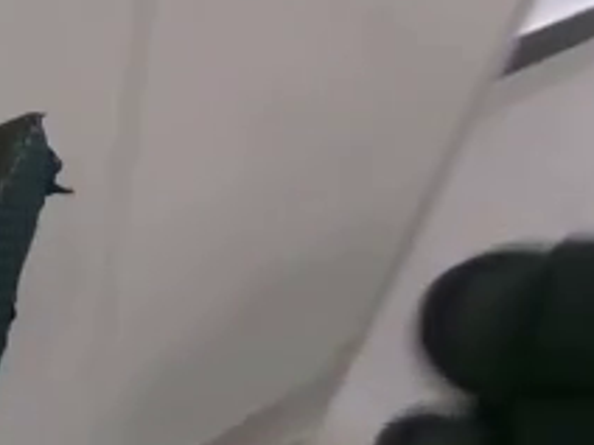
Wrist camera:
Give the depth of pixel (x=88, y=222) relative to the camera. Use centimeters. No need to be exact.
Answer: It's about 42 centimeters away.
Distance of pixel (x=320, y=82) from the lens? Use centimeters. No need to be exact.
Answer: The camera is 49 centimeters from pixel (x=320, y=82).
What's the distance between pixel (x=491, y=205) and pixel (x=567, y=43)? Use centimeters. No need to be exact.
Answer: Estimated: 42 centimeters.
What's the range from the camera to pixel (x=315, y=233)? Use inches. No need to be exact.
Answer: Estimated at 23 inches.
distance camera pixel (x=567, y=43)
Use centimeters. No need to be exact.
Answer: Somewhere near 162 centimeters.
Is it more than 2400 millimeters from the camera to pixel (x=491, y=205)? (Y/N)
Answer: N
